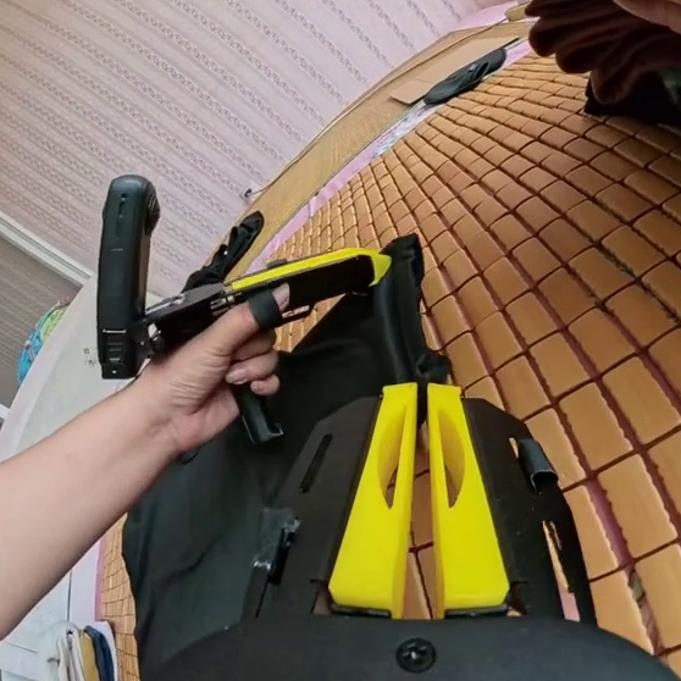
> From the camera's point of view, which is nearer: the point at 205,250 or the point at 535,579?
point at 535,579
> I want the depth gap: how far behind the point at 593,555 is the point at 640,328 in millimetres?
30
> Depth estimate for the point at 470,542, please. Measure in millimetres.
58
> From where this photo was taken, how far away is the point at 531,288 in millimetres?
186
